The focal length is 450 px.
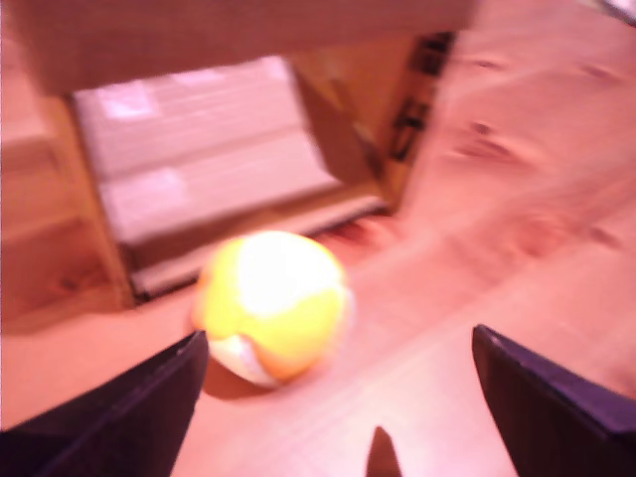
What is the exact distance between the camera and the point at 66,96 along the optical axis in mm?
120

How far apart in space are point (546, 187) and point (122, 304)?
0.26 m

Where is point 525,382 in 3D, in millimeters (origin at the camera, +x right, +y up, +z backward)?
(44, -30, -97)

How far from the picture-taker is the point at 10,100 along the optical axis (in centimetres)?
27.8

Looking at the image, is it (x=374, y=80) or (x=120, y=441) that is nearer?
(x=120, y=441)

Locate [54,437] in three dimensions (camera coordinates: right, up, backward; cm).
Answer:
(-4.1, -3.0, -7.0)

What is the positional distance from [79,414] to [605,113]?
16.21 inches

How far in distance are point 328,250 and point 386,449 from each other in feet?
0.32

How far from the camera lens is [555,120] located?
0.34 metres

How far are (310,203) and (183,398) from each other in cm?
13.8

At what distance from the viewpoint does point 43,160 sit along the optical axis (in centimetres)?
24.7

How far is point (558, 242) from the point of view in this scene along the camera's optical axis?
0.25m

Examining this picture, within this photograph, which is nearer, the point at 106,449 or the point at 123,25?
the point at 106,449

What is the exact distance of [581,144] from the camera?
32.6 cm

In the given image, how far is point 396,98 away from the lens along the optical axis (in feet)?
0.71

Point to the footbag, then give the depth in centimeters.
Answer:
(271, 304), 15.6 centimeters

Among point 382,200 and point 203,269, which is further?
point 382,200

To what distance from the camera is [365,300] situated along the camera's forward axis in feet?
0.69
